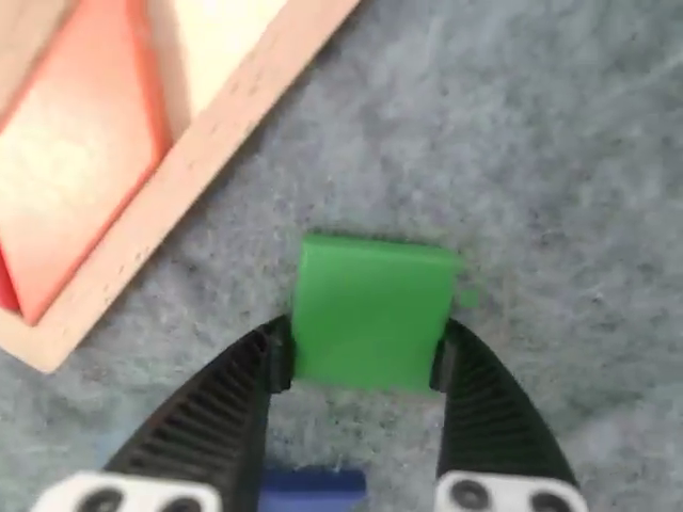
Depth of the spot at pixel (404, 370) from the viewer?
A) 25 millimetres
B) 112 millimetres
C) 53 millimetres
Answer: B)
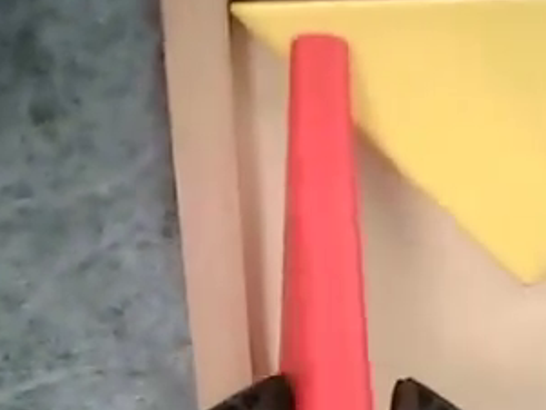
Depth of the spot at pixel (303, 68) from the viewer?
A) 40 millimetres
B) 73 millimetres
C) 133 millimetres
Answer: C)
